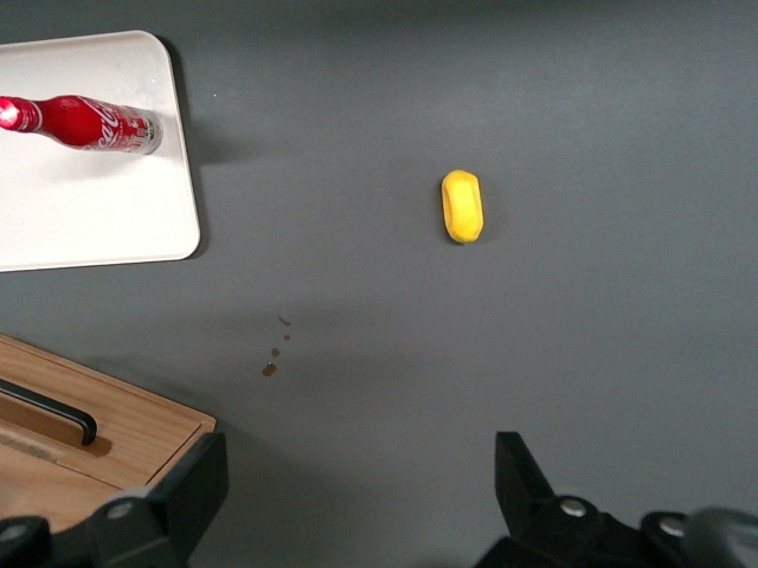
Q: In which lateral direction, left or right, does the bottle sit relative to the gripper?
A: Left.
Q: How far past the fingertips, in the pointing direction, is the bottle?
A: About 0.296 meters.
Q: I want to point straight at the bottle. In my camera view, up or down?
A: Up.
